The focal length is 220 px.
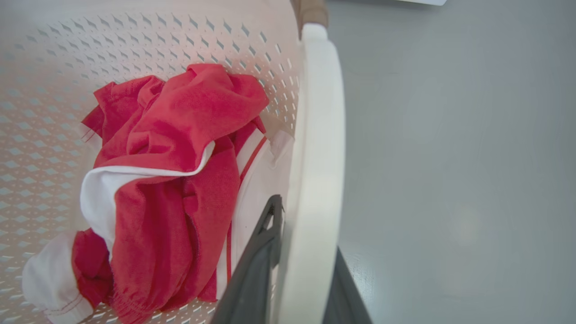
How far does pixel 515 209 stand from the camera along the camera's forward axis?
0.828 feet

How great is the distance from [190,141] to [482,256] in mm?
337

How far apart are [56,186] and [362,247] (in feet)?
1.05

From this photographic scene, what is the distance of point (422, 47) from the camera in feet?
0.94

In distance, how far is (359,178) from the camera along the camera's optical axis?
28.4 cm

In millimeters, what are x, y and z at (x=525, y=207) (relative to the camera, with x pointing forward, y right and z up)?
(251, 286, -55)

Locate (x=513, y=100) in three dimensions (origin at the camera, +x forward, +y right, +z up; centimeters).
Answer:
(26.3, 28.4, 7.8)

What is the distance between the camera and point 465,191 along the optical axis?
0.26 m

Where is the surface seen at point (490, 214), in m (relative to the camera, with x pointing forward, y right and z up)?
(0.256, 0.244, -0.064)

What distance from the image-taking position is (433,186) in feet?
0.89

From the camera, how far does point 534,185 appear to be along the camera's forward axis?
0.826 ft

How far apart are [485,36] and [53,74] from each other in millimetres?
474

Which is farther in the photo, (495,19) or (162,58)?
(495,19)

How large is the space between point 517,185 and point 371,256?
197mm

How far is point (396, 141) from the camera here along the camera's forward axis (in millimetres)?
282

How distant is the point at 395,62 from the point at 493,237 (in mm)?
247

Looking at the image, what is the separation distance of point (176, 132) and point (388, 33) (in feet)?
1.00

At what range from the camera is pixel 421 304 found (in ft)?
0.83

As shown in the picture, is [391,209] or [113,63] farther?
[391,209]

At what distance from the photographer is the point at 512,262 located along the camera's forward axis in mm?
246

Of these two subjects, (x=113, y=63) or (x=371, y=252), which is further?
(x=371, y=252)
